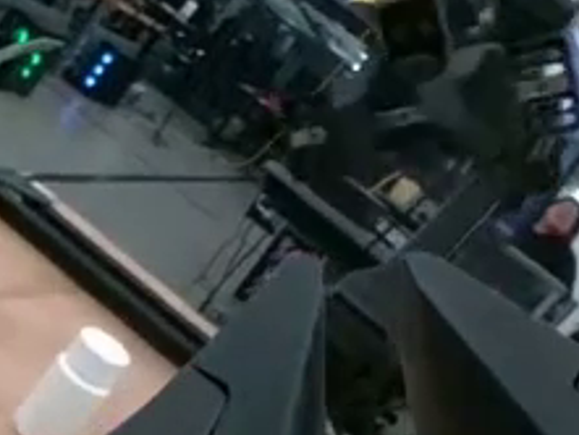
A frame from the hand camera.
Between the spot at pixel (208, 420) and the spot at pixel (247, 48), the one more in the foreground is the spot at pixel (208, 420).
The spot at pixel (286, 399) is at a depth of 0.07 m.
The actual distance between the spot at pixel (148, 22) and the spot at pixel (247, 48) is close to 0.55 m.
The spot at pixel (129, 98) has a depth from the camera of 4.52 m.
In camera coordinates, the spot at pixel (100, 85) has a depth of 4.44 m.
